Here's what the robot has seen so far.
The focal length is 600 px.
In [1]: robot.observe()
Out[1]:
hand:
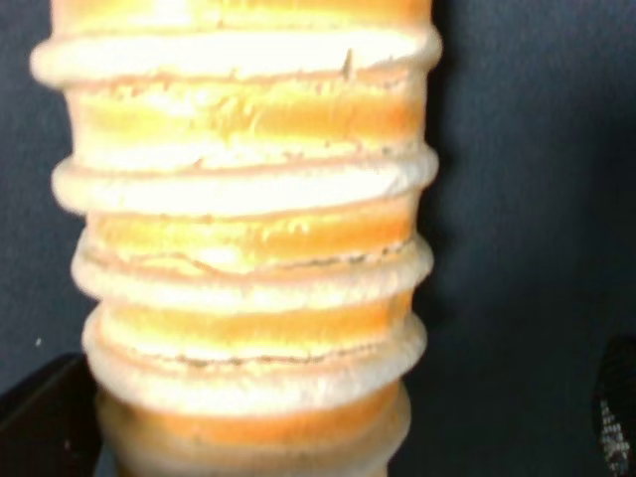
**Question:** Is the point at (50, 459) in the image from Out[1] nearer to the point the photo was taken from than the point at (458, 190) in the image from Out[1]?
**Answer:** yes

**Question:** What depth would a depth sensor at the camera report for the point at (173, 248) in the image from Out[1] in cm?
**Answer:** 8.4cm

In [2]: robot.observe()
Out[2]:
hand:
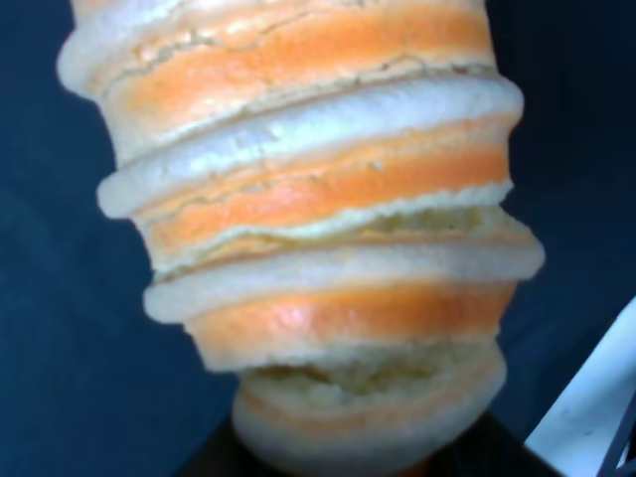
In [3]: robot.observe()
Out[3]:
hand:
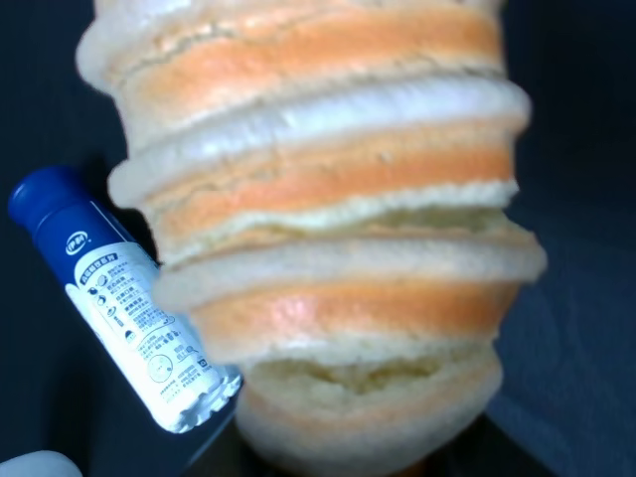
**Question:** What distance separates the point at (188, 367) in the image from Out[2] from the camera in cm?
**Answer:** 26.5cm

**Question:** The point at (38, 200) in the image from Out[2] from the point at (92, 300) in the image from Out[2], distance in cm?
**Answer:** 4.7cm

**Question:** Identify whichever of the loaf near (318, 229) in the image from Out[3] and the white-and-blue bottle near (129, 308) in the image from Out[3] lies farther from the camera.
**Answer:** the white-and-blue bottle

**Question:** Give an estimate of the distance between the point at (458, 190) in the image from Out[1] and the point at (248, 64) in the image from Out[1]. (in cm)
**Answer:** 6.5cm

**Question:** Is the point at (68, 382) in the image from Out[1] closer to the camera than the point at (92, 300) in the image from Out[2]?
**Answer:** yes

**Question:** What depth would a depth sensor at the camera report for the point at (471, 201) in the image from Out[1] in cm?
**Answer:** 12.9cm

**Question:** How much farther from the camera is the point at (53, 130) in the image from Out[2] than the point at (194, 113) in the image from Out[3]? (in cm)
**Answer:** 17.0cm

